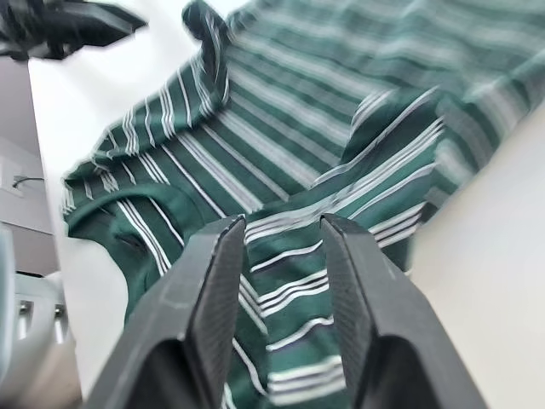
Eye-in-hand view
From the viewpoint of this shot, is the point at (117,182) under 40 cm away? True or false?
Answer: true
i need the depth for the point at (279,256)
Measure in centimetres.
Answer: approx. 15.1 cm
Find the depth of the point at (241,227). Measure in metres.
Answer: approx. 0.091 m
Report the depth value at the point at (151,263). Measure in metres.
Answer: approx. 0.191 m
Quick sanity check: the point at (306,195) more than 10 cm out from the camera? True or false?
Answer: true
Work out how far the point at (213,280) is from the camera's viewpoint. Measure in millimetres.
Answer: approx. 62 mm
